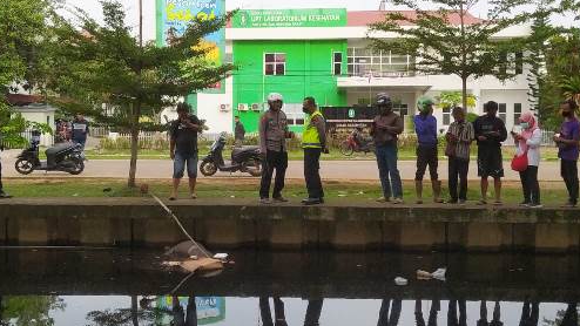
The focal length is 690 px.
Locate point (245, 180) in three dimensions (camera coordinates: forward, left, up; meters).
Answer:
(15.46, 0.99, -0.38)

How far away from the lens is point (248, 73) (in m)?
42.7

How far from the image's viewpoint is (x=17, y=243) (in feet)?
34.6

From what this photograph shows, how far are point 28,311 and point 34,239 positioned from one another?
3.87 meters

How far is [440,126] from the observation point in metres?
45.0

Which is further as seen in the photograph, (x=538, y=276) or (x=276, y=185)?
(x=276, y=185)

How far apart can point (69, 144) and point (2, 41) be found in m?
24.2

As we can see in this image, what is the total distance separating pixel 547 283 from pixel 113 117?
809 centimetres

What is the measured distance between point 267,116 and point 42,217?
3.74m

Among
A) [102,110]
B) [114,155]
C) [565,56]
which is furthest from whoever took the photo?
[565,56]

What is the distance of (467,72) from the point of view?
1359 centimetres

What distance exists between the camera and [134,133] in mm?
12802

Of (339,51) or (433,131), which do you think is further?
(339,51)

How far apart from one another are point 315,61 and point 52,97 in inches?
1234

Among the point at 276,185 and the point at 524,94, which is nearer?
the point at 276,185

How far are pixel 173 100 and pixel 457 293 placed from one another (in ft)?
23.1

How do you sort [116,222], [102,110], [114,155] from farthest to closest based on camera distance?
1. [114,155]
2. [102,110]
3. [116,222]

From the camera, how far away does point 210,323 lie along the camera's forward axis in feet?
21.2

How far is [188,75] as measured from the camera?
40.9 ft

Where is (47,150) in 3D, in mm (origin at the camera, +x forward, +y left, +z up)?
(16137, 5738, 291)

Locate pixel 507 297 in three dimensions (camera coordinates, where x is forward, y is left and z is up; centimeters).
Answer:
(758, -237, -146)

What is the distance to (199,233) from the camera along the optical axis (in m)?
10.4

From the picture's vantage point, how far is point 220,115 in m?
42.7
